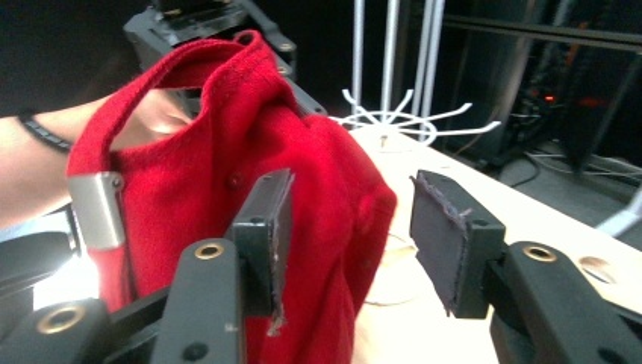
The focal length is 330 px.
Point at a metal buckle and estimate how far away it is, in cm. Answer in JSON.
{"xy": [94, 208], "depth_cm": 11.9}
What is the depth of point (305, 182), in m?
0.141
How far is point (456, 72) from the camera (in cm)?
171.1
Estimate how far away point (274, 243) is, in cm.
7.5
